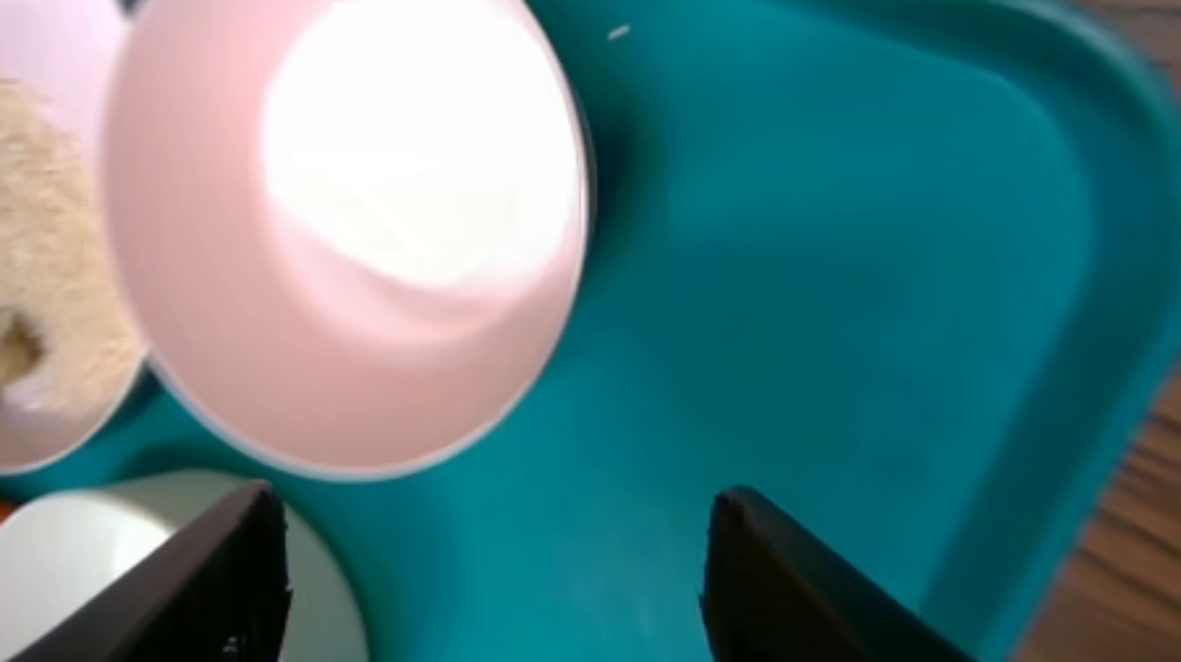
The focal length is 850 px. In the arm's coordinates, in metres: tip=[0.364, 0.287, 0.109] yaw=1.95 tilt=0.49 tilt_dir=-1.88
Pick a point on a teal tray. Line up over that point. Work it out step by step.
Teal tray: pixel (904, 236)
Going straight down, the gripper lands at: (677, 320)
Error right in the picture ≈ 0.045 m
Error up in the picture ≈ 0.022 m
Picture right, in the arm's axes = (cos(yaw), sin(yaw)) = (cos(1.95), sin(1.95)) = (-0.370, 0.929)
Picture up, in the arm's axes = (-sin(yaw), cos(yaw)) = (-0.929, -0.370)
Move = error right * picture right + error up * picture up = 0.045 * (-0.370, 0.929) + 0.022 * (-0.929, -0.370) = (-0.037, 0.034) m
Goal = tip + move = (0.364, 0.287) + (-0.037, 0.034) = (0.327, 0.321) m
Length of the move = sqrt((-0.037)^2 + 0.034^2) = 0.050 m
Lined up to begin with (within 0.02 m)? 0.050 >= 0.02, so no
